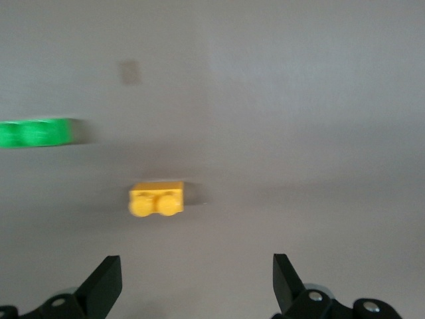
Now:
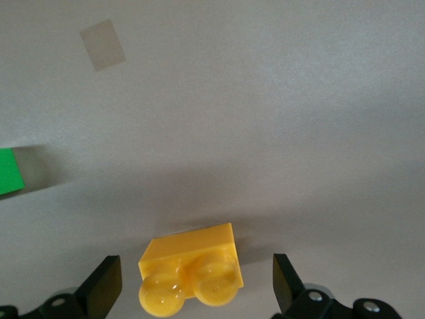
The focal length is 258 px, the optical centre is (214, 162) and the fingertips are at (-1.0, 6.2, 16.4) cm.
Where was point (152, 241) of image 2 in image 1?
[138, 183]
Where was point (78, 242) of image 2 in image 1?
[96, 177]
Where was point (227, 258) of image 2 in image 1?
[176, 196]
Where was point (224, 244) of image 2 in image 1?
[176, 189]
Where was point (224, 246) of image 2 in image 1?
[176, 190]
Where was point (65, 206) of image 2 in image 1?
[93, 155]
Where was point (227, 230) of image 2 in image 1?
[180, 183]
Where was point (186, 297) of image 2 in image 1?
[153, 212]
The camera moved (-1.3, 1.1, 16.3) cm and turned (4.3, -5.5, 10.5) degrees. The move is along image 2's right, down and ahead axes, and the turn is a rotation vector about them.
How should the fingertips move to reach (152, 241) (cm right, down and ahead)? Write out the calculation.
In image 1: (138, 183)
Lens distortion: small
Without the rotation = (138, 183) rotated by (-4.3, 5.5, -10.5) degrees = (170, 213)
Shift in y = 213 - 241 = -28 px
Pixels from centre = 213 - 162 = 51 px
Depth = (focal length * move down - pixels from centre * move ahead) / shift = (258 * 1.1 - 51 * 16.3) / (-28) = (283.8 - 831.3) / (-28) = -547.5 / (-28) = 19.6 cm
Right of the camera = (x - centre x) * depth / focal length = (152 - 214) * 19.6 / 258 = -4.7 cm
Down from the camera = (y - centre y) * depth / focal length = (241 - 162) * 19.6 / 258 = 6.0 cm
From the fingertips = (right, down, depth) - fingertips = (-4.7, 6.0, 19.6) - (-1.0, 6.2, 16.4) = (-3.7, -0.2, 3.2) cm
Is that point where the fingertips would close? no
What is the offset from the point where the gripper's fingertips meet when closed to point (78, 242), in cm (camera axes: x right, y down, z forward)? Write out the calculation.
In image 1: (96, 177)
Lens distortion: small
Without the rotation = (96, 177) rotated by (-4.3, 5.5, -10.5) degrees = (130, 214)
Shift in x = 130 - 78 = 52 px
Pixels from centre = 130 - 214 = -84 px
Depth = (focal length * move right - pixels from centre * move ahead) / shift = (258 * (-1.3) - (-84) * 16.3) / 52 = (-335.4 - (-1369.2)) / 52 = 1033.8 / 52 = 19.9 cm
Right of the camera: about -10.6 cm
Down from the camera: about 6.3 cm
From the fingertips = (right, down, depth) - fingertips = (-10.6, 6.3, 19.9) - (-1.0, 6.2, 16.4) = (-9.6, 0.1, 3.5) cm
Is that point where the fingertips would close? no
